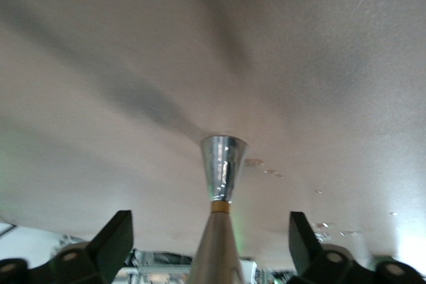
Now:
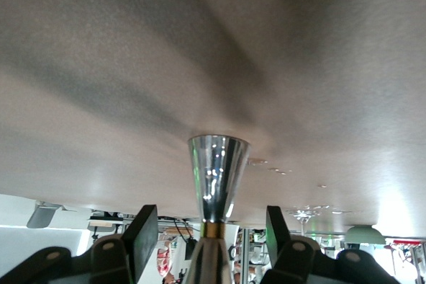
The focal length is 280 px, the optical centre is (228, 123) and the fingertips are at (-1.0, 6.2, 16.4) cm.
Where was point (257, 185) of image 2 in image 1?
[263, 195]
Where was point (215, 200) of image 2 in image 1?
[220, 180]
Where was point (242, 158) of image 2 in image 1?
[242, 156]
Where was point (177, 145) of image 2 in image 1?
[190, 150]
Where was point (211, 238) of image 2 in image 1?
[216, 212]
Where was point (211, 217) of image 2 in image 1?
[217, 196]
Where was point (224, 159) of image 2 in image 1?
[227, 154]
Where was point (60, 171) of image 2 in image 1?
[86, 189]
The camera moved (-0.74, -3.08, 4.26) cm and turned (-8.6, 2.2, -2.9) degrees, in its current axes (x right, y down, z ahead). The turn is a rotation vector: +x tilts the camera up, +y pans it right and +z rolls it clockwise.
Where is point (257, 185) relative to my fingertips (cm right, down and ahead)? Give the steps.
Match in image 1: (263, 195)
Lens distortion: small
Corrected for the turn = (263, 195) rotated by (8.6, -2.2, 2.9) degrees = (249, 153)
Disparity in y = 153 - 185 = -32 px
Pixels from centre = 153 - 123 = 30 px
Depth = (focal length · move down - pixels from centre · move ahead) / disparity = (280 · (-3.08) - 30 · 4.26) / (-32) = (-862.4 - 127.8) / (-32) = -990.2 / (-32) = 30.9 cm
Right of the camera = (x - centre x) · depth / focal length = (257 - 228) · 30.9 / 280 = 3.2 cm
Down from the camera = (y - centre y) · depth / focal length = (185 - 123) · 30.9 / 280 = 6.8 cm
From the fingertips = (right, down, depth) - fingertips = (3.2, 6.8, 30.9) - (-1.0, 6.2, 16.4) = (4.2, 0.6, 14.5) cm
Would the fingertips close on that exact spot? no
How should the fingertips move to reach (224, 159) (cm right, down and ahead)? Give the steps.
Match in image 1: (227, 154)
Lens distortion: small
Corrected for the turn = (227, 154) rotated by (8.6, -2.2, 2.9) degrees = (216, 112)
Disparity in y = 112 - 159 = -47 px
Pixels from centre = 112 - 123 = -11 px
Depth = (focal length · move down - pixels from centre · move ahead) / disparity = (280 · (-3.08) - (-11) · 4.26) / (-47) = (-862.4 - (-46.86)) / (-47) = -815.54 / (-47) = 17.4 cm
Right of the camera = (x - centre x) · depth / focal length = (224 - 228) · 17.4 / 280 = -0.2 cm
Down from the camera = (y - centre y) · depth / focal length = (159 - 123) · 17.4 / 280 = 2.2 cm
From the fingertips = (right, down, depth) - fingertips = (-0.2, 2.2, 17.4) - (-1.0, 6.2, 16.4) = (0.8, -4.0, 1.0) cm
Would the fingertips close on that exact spot? no
